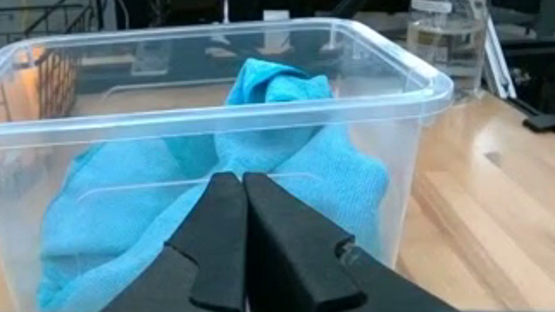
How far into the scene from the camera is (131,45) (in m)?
0.398

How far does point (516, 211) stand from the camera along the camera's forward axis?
0.472m

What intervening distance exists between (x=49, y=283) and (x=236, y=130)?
5.61 inches

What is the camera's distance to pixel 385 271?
0.072 metres

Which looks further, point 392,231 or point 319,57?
point 319,57

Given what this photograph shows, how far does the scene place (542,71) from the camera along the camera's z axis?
0.816 meters

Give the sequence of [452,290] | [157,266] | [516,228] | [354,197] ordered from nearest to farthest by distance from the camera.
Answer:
[157,266]
[354,197]
[452,290]
[516,228]

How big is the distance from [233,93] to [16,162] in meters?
0.178

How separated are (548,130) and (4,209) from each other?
0.542 metres

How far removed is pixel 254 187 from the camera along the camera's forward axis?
9.8 cm

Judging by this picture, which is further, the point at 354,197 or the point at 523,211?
the point at 523,211

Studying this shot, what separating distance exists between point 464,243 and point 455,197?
0.070 meters

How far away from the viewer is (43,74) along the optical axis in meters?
0.389

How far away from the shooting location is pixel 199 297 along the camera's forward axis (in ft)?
0.204

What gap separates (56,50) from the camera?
387mm

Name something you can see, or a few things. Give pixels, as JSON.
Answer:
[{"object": "tub", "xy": [185, 107]}]

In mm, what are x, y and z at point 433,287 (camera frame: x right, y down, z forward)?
(97, 83, 383)

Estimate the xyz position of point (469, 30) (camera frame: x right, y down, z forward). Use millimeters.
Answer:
(212, -143, 659)
